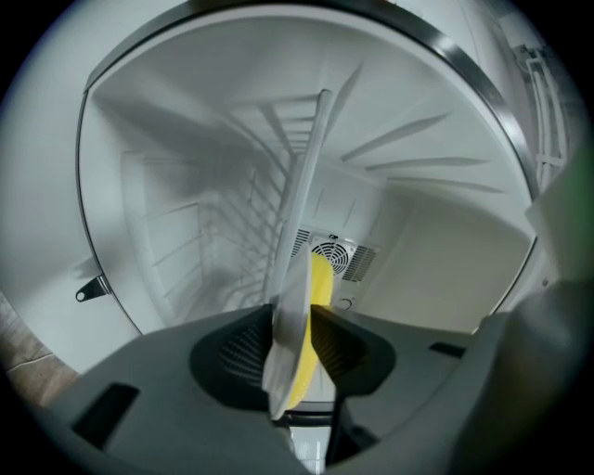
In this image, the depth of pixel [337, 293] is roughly 31.2 cm.
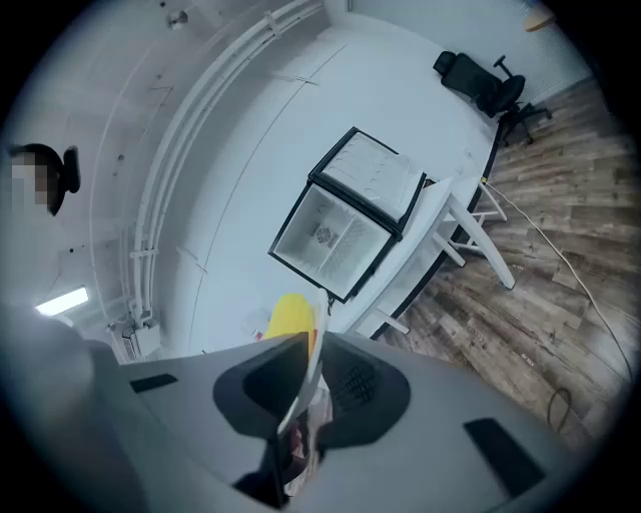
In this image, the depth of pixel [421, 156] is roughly 103.7 cm.
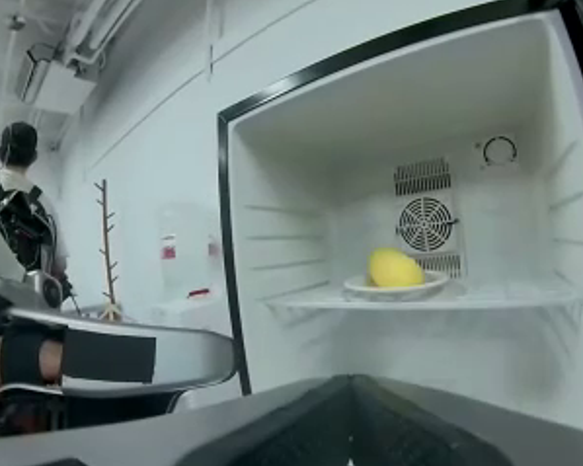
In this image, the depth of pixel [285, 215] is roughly 43.3 cm.
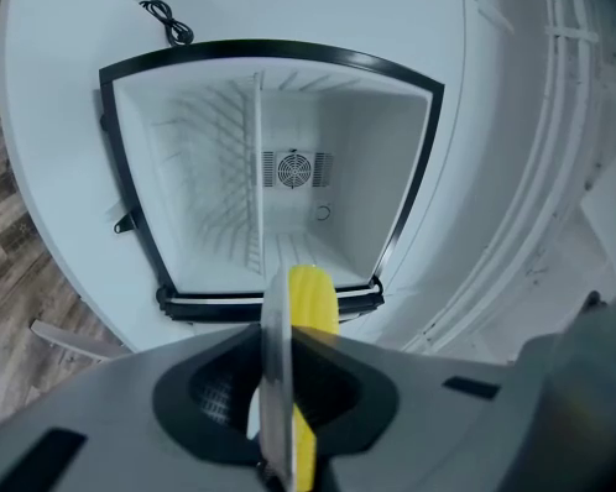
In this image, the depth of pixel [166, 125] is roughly 22.6 cm.
